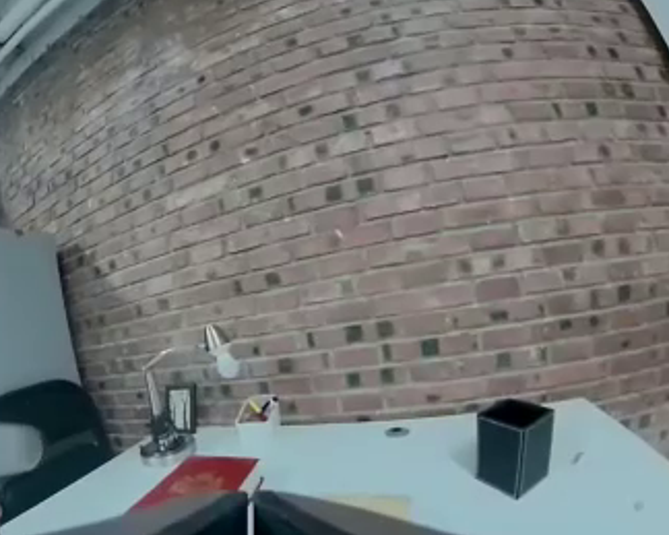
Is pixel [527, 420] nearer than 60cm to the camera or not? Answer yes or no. Yes.
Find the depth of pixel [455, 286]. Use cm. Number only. 74.4
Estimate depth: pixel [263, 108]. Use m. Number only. 0.823
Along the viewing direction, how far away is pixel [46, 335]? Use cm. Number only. 69.5
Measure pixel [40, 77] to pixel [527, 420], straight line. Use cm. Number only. 203.1
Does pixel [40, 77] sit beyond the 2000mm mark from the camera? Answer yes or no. No.
